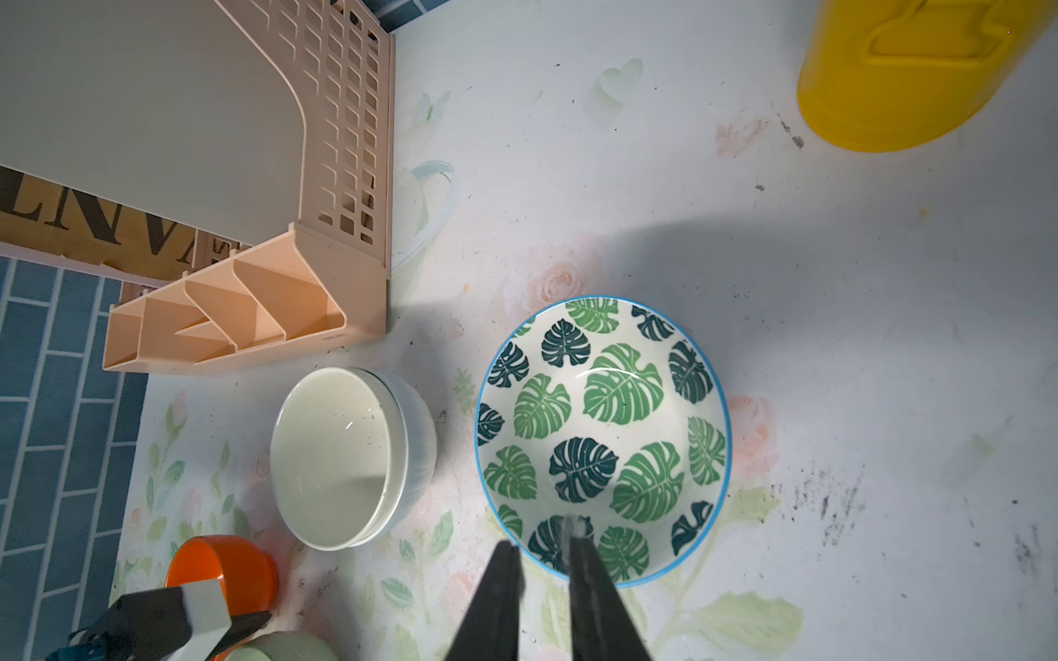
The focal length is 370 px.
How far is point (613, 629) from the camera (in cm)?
6.4
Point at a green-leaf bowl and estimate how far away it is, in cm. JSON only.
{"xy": [600, 429], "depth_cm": 22.3}
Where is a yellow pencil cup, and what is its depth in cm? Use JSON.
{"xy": [916, 75], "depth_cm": 16.9}
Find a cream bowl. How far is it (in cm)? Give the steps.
Location: (331, 457)
Edges: (270, 458), (436, 458)
Size in the image = 436 − 270 = 166 px
True size ≈ 12.2 cm
Distance = focal length × true size ÷ size in the image = 370 × 12.2 ÷ 166 = 27.2 cm
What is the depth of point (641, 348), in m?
0.200
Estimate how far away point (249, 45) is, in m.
0.292
